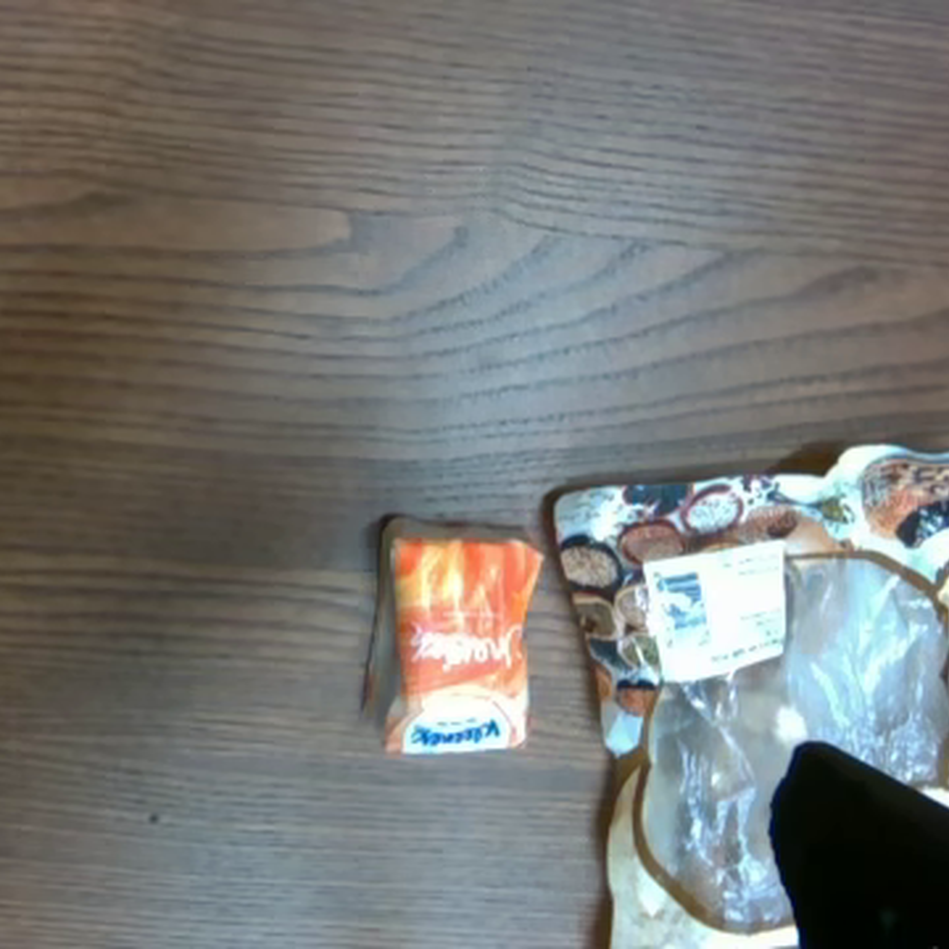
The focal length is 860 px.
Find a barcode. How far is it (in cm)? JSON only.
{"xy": [684, 591], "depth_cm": 28.5}
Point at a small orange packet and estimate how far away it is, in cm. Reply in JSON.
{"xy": [460, 570], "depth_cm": 27.7}
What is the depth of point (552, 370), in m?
0.30
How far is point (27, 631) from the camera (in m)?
0.30
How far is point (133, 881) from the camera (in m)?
0.32
